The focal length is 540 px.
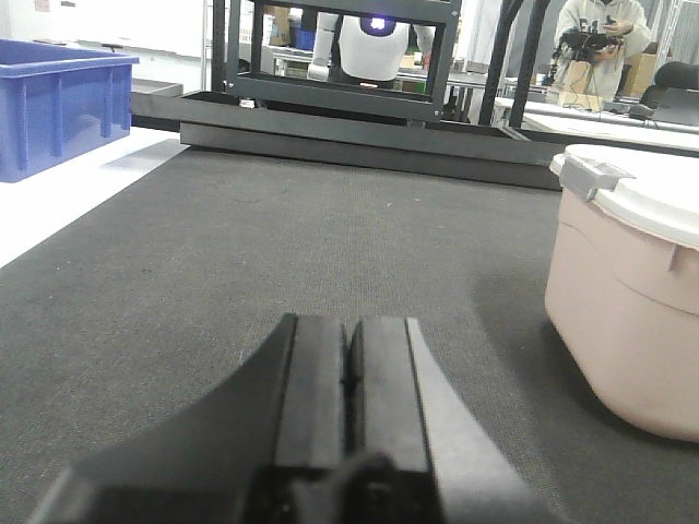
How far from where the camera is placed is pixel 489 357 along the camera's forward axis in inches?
16.31

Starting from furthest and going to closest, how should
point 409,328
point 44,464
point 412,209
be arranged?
point 412,209
point 44,464
point 409,328

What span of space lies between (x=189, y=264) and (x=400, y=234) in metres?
0.267

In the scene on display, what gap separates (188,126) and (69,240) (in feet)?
1.478

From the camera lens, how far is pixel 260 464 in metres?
0.065

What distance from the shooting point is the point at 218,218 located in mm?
651

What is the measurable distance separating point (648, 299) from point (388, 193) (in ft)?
1.742

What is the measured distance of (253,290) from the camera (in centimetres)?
47.6

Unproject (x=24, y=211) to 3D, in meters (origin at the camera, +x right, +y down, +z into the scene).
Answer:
(-0.374, -0.031, 0.647)

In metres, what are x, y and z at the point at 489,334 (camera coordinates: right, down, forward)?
(0.126, 0.081, 0.450)

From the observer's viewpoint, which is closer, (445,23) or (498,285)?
(498,285)

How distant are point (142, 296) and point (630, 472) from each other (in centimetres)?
36.6

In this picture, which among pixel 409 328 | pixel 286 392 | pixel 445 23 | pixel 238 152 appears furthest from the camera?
pixel 445 23

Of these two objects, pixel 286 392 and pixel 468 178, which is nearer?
pixel 286 392

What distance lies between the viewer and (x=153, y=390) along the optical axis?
332mm

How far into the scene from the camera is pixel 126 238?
564mm

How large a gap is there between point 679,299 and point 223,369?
0.916ft

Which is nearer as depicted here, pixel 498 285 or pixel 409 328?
pixel 409 328

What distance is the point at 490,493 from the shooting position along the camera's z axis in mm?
66

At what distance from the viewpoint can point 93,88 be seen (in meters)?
0.923

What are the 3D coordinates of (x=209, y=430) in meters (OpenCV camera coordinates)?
(-0.017, 0.026, 0.072)

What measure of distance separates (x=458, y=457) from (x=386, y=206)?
0.697 metres

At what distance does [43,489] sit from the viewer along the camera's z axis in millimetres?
261
